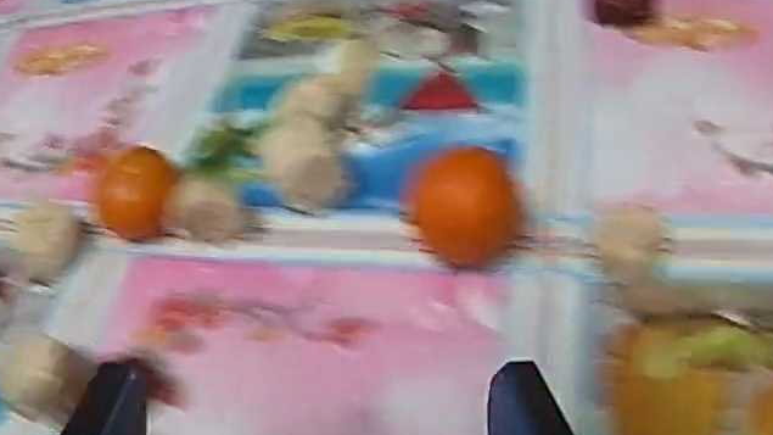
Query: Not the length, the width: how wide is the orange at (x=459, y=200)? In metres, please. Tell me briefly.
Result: The orange at (x=459, y=200) has a width of 0.030 m.
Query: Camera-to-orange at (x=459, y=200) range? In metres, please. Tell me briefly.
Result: The orange at (x=459, y=200) sits 0.198 m from the camera.
